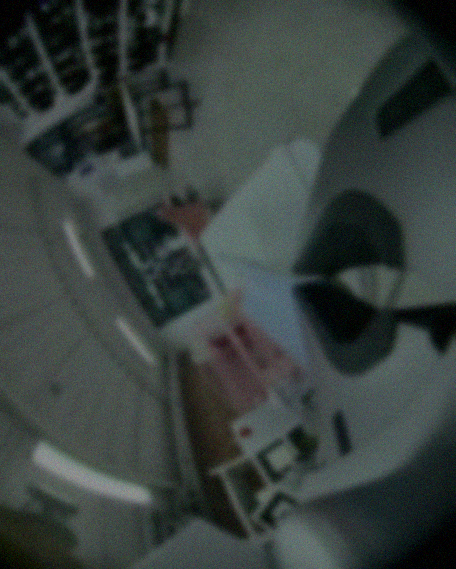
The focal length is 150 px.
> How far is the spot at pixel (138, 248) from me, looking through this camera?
3.96 meters.
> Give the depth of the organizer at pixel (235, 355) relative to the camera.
0.35 meters.
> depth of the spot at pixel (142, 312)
4.07 meters.
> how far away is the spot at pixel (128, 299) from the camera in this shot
3.86 meters.
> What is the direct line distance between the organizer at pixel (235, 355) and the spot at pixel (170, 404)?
3.89 meters.
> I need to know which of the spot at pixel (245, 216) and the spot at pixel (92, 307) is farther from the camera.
The spot at pixel (92, 307).
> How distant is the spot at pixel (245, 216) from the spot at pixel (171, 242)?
3.87 meters.
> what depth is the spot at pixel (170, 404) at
2.77 meters.
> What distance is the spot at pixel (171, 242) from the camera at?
3.72 meters.
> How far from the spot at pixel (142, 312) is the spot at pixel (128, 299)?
0.57 meters.
